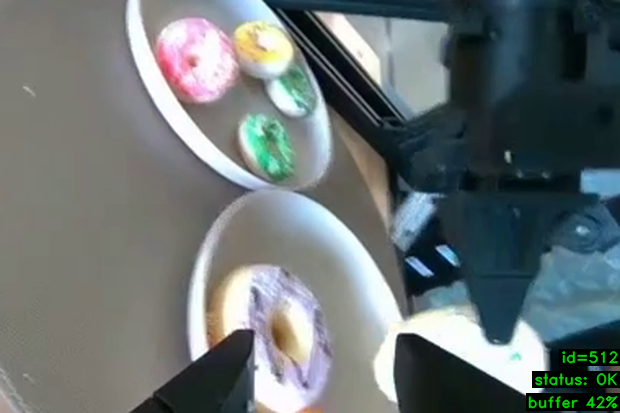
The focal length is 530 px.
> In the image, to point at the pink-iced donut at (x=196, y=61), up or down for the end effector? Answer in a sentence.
For the jaws to point directly at the pink-iced donut at (x=196, y=61), the camera frame direction is up.
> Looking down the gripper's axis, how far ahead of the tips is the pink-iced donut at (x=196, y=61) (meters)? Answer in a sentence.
The axial distance from the jaws to the pink-iced donut at (x=196, y=61) is 0.274 meters.
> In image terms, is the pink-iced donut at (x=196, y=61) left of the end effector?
yep
